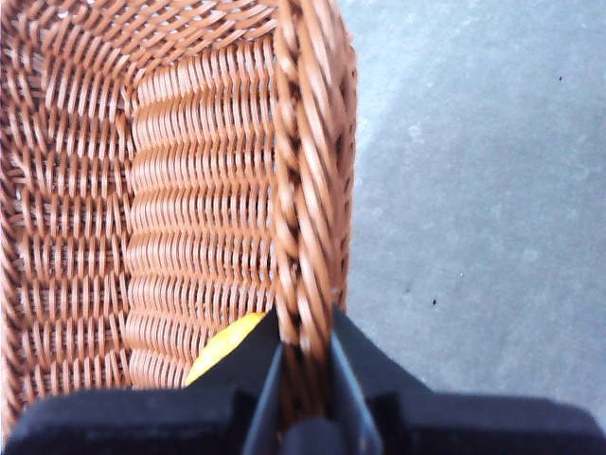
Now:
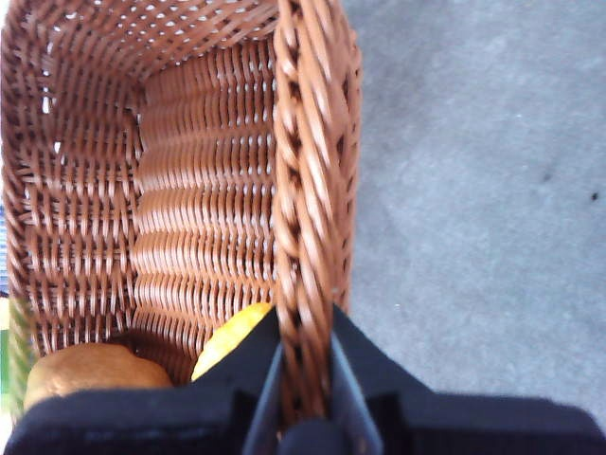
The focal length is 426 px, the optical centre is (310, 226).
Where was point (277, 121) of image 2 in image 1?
moved
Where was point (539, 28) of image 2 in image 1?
[399, 204]
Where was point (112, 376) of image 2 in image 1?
hidden
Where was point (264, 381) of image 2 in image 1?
on the gripper
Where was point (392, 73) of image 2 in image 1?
hidden
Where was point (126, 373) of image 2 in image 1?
hidden
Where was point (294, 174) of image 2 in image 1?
moved
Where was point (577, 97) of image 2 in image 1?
[421, 243]
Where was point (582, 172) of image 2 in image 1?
[426, 287]
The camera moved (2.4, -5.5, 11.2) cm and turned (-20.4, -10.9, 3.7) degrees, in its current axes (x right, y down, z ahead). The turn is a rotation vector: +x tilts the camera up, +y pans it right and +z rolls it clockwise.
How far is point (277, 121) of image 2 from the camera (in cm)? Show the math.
Match in image 1: it moved, so can't triangulate
Depth by eye: about 10.9 cm
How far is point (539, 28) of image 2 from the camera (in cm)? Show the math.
Match in image 1: (399, 204)
Lens distortion: small
Corrected for the turn = (399, 204) rotated by (20.4, 10.9, -3.7) degrees = (495, 25)
Shift in x = 495 - 539 = -44 px
Pixels from centre = 495 - 310 = 185 px
Depth = (focal length * move right - pixels from centre * move ahead) / shift = (426 * 2.4 - 185 * 11.2) / (-44) = (1022.4 - 2072) / (-44) = -1049.6 / (-44) = 23.9 cm
